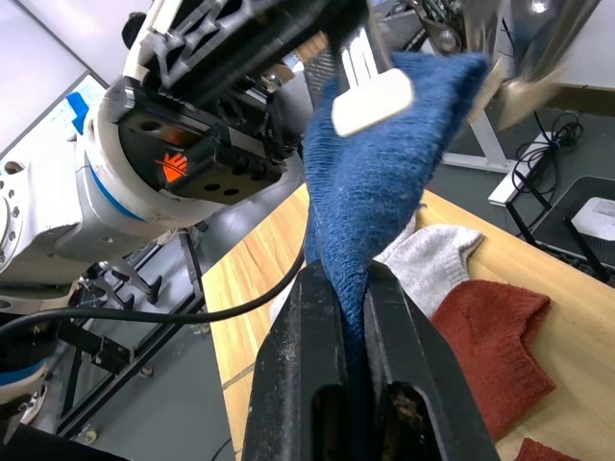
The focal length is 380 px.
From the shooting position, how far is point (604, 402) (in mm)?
197

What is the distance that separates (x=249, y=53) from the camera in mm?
108

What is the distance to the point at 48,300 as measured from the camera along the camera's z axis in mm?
207

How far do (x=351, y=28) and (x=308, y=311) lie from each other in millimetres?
76

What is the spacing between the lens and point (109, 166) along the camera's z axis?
14.1cm

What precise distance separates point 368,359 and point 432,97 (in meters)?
0.058

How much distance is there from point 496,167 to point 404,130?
1.253 meters

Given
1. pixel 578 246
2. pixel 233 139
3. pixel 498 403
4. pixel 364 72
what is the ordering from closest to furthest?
pixel 364 72, pixel 233 139, pixel 498 403, pixel 578 246

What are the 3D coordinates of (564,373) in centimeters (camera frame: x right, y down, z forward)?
(15.0, 8.4, 21.6)

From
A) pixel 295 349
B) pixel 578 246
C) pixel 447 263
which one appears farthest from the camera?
pixel 578 246

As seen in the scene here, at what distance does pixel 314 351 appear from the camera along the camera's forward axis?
0.205 feet

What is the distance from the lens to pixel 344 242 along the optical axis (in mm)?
80

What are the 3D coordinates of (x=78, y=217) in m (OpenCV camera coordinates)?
(-0.103, -0.005, 0.167)

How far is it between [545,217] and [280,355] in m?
1.083

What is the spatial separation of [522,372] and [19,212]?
0.955 ft

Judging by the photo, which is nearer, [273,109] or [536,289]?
[273,109]

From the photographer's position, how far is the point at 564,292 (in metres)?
0.244

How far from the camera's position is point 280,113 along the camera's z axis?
0.495 feet

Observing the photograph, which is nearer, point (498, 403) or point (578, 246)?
point (498, 403)

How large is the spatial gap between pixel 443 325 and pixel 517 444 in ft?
0.288

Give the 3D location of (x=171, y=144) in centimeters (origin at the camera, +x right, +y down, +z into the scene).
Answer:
(-4.9, -3.0, 13.4)

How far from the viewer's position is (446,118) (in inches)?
3.15
